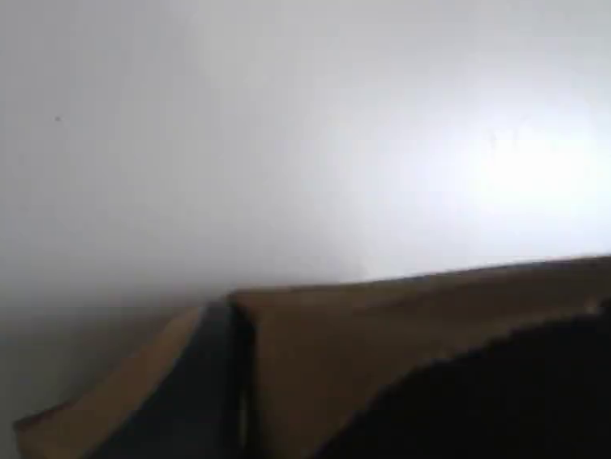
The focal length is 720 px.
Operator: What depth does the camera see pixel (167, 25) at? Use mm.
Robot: Measured from the camera, pixel (167, 25) is 304 mm away.
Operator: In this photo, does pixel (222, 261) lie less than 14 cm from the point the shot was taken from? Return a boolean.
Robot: false
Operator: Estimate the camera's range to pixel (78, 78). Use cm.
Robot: The camera is separated from pixel (78, 78) by 28.3 cm.
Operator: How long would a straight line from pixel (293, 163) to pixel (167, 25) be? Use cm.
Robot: Measured in 3D, the distance from pixel (293, 163) to pixel (167, 25) is 8.6 cm.
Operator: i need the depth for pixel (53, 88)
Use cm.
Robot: The range from the camera to pixel (53, 88) is 27.7 cm.
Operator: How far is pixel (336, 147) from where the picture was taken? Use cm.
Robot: The camera sees pixel (336, 147) at a depth of 35.2 cm.
